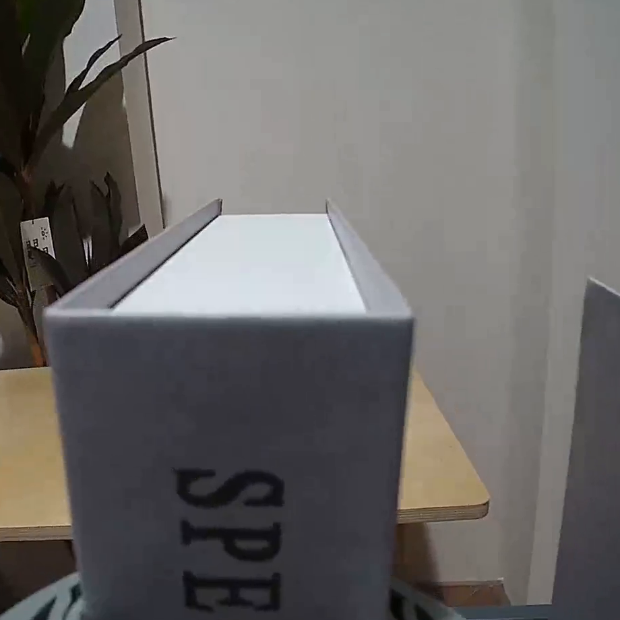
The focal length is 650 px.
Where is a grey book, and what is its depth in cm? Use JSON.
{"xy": [234, 362], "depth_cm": 8.5}
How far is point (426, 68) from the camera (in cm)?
130.3
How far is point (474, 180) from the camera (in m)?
1.370
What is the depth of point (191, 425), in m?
0.089
